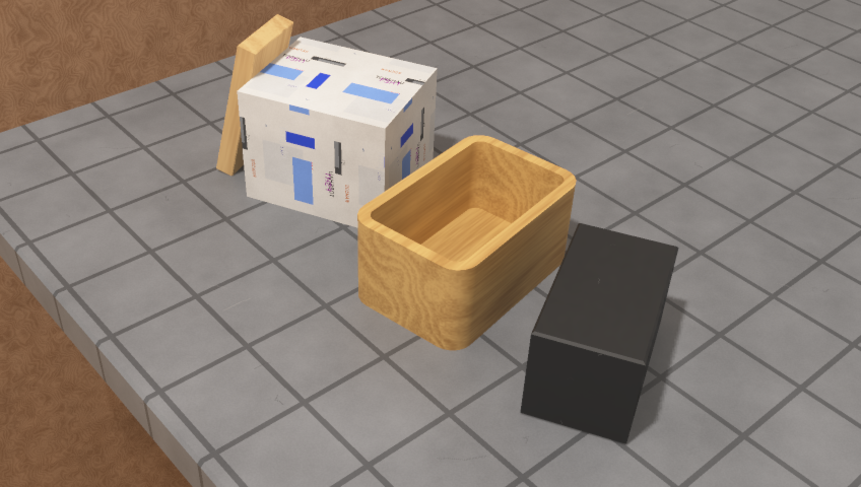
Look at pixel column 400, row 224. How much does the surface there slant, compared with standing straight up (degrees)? about 0 deg
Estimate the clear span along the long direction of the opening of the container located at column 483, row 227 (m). about 0.100 metres
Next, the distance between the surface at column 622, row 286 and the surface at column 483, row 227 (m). about 0.132 metres
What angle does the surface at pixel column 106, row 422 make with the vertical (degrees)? about 0 deg
